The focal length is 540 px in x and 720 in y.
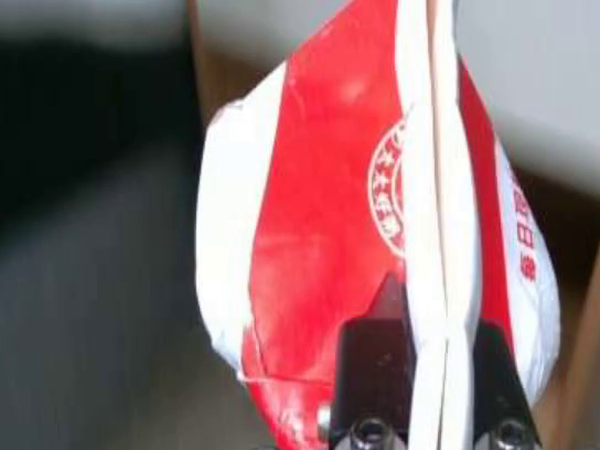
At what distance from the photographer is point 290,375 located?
0.455 feet

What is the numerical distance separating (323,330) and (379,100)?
2.00 inches

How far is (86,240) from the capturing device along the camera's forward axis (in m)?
0.527

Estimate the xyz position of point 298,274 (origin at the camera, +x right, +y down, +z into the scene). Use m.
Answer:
(0.000, 0.010, 0.147)

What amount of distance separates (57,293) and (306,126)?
0.415 metres

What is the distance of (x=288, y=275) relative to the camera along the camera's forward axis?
0.487 ft

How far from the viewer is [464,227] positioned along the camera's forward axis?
0.113m

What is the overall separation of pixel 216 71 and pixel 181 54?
0.172 feet

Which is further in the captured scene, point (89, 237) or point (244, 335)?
point (89, 237)

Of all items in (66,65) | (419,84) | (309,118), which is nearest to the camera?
(419,84)

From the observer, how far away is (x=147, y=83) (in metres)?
0.554

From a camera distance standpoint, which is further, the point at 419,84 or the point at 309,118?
the point at 309,118

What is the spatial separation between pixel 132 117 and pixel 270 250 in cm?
43.1

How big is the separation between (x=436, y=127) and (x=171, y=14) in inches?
18.92

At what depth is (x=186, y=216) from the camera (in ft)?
2.155

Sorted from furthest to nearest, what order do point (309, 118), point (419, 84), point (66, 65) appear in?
point (66, 65)
point (309, 118)
point (419, 84)

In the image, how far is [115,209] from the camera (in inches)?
21.73

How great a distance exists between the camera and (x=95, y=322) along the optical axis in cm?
55.2

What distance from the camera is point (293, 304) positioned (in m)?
0.145

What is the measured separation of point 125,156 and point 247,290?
0.431 metres

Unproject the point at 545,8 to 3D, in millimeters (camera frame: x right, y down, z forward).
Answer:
(147, -97, 315)

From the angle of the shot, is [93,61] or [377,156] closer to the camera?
[377,156]

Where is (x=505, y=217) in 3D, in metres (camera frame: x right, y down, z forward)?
(0.056, -0.001, 0.141)
